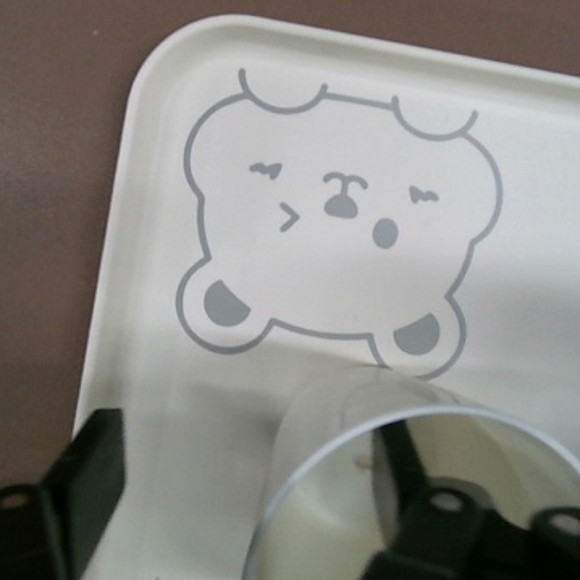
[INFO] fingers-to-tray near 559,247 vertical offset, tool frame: Up 0.050 m.
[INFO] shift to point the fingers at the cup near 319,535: Right 0.020 m, down 0.031 m.
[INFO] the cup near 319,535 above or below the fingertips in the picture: Below.
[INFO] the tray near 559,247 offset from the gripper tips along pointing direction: 0.045 m.
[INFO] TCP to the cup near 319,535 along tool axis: 0.016 m.
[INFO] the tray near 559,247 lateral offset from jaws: Right 0.100 m.
